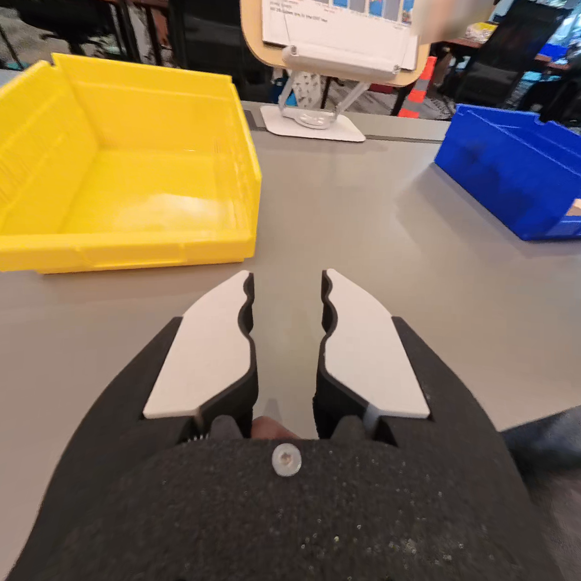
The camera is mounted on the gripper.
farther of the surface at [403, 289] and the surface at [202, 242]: the surface at [403, 289]
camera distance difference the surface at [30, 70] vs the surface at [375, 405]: 7.4 inches
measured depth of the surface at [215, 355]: 3.0 inches
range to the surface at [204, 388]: 2.6 inches
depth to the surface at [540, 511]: 9.6 inches
